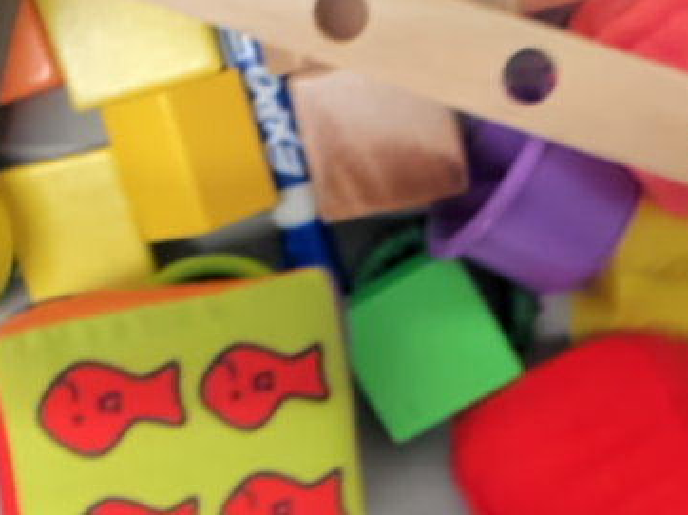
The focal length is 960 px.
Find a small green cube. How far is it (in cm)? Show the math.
Position in the image: (432, 352)
Endpoints: (382, 277), (461, 409)
Apparent size = sqrt((461 - 382)^2 + (409 - 277)^2) = 154 px
Actual size ≈ 4.7 cm
Depth = focal length * actual size / apparent size = 960 * 4.7 / 154 = 29.3 cm
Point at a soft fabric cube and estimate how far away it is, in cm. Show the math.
Position in the image: (173, 422)
Endpoints: (0, 488), (353, 436)
Apparent size = sqrt((353 - 0)^2 + (488 - 436)^2) = 357 px
Actual size ≈ 7.9 cm
Depth = focal length * actual size / apparent size = 960 * 7.9 / 357 = 21.2 cm
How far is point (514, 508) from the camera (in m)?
0.281
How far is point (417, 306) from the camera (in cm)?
28.6
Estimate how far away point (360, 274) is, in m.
0.307
